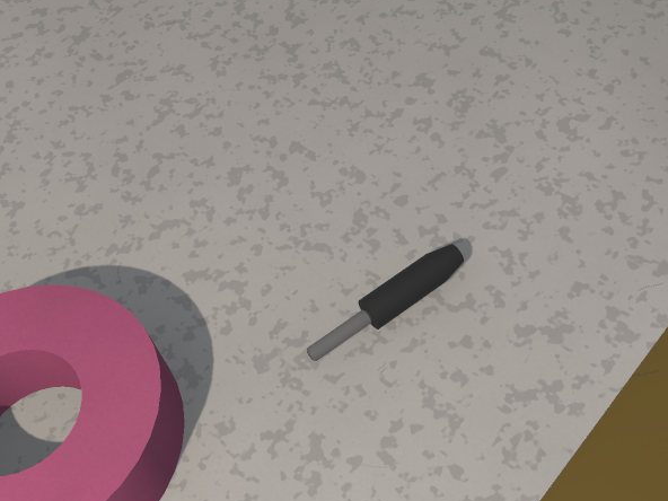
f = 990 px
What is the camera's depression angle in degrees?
53

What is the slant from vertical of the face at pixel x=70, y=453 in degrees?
90

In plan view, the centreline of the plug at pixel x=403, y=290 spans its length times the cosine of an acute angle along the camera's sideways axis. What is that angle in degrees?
35

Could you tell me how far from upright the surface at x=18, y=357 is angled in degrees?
1

